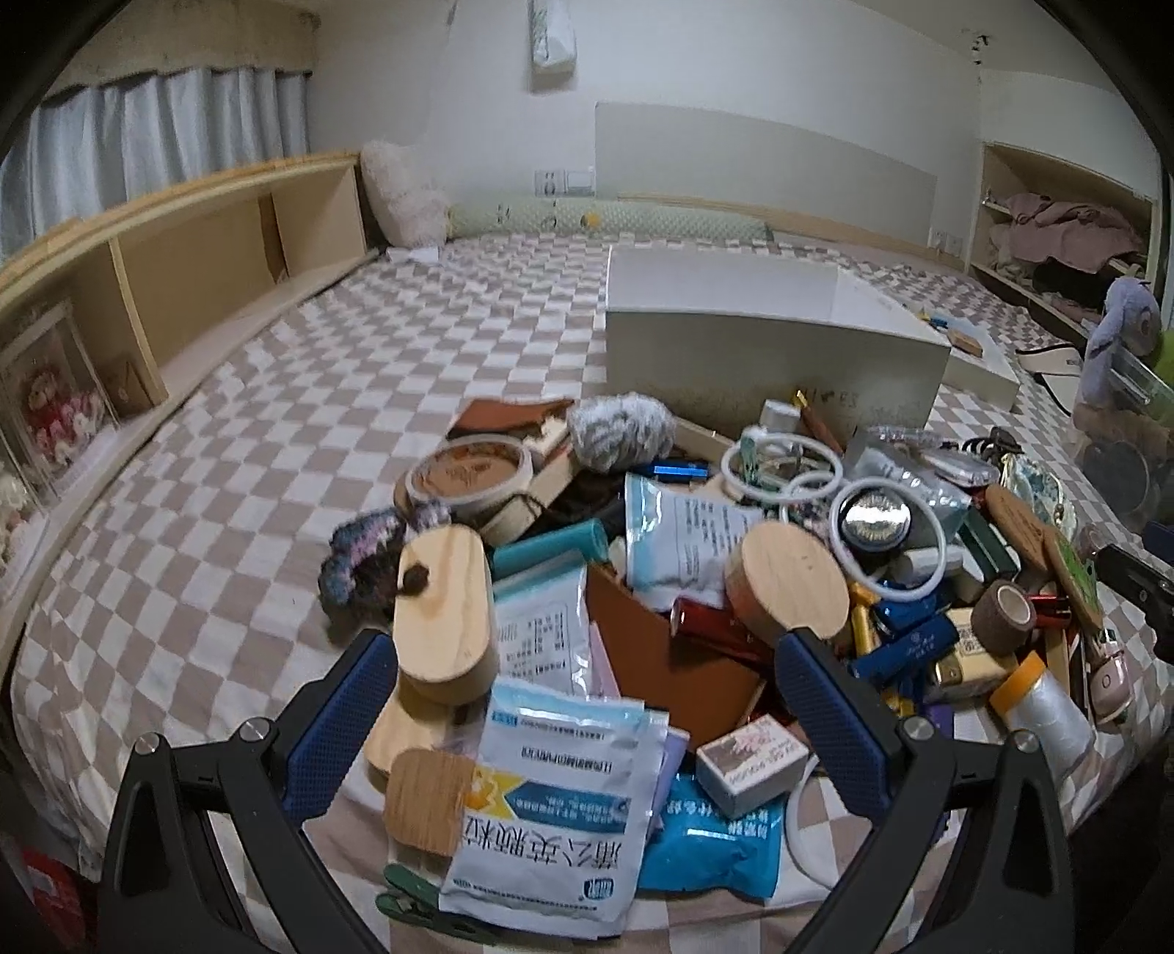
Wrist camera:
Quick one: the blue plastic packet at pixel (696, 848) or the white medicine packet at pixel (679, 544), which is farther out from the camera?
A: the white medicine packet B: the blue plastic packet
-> A: the white medicine packet
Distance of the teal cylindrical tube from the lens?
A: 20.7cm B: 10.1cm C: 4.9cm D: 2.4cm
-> A: 20.7cm
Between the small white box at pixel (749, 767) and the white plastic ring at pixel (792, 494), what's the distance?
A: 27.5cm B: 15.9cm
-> B: 15.9cm
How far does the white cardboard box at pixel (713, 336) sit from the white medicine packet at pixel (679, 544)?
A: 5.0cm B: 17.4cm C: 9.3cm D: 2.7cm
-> B: 17.4cm
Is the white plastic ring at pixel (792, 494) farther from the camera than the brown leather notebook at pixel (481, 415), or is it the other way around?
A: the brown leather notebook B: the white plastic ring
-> A: the brown leather notebook
